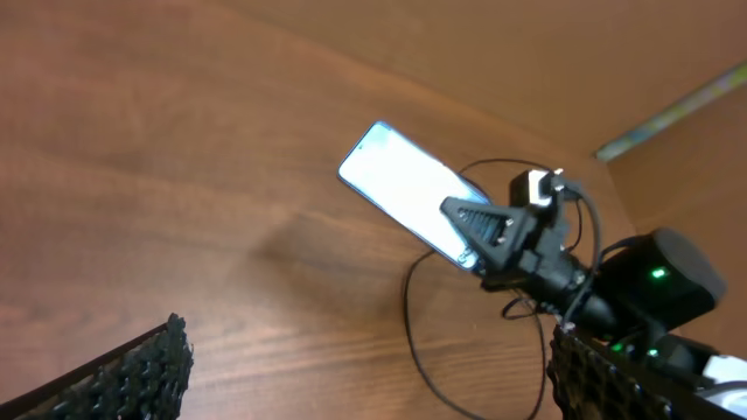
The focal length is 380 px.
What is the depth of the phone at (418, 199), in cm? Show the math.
Physical size: about 7.2 cm
Opposite edges: (401, 223), (444, 165)
Apparent size = sqrt((444 - 401)^2 + (223 - 165)^2) = 72 px
Distance = focal length * physical size / apparent size = 380 * 7.2 / 72 = 38.0 cm
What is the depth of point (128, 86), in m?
0.489
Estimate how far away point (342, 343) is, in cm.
46.6
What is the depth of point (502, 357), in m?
0.575
